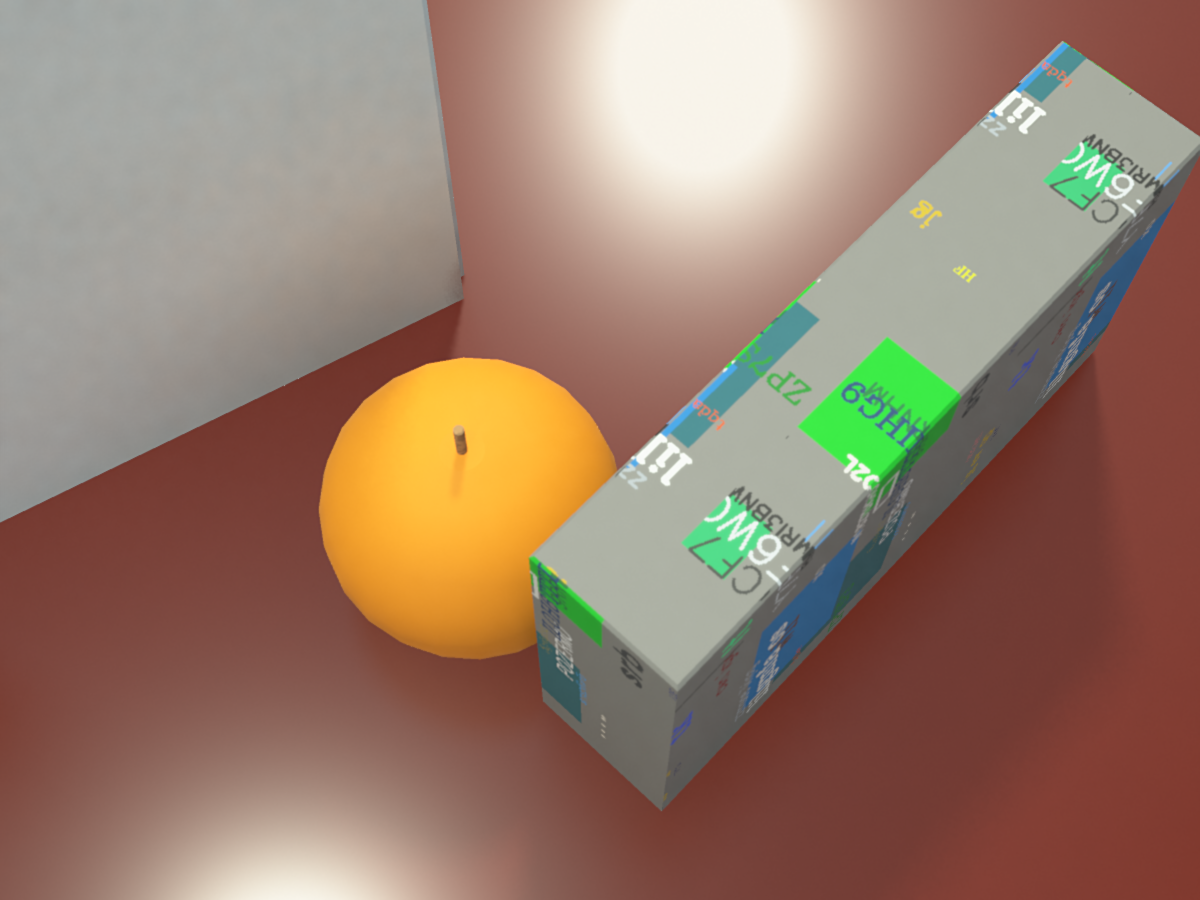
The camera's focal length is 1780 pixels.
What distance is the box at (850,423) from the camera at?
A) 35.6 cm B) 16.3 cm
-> A)
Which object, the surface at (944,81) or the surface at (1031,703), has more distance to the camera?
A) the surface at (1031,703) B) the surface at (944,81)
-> B)
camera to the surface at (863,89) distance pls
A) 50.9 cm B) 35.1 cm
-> A)
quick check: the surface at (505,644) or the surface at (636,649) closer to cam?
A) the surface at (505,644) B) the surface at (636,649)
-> B)
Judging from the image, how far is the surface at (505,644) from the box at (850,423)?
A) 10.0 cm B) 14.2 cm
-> A)
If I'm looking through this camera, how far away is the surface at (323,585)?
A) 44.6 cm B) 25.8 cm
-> A)
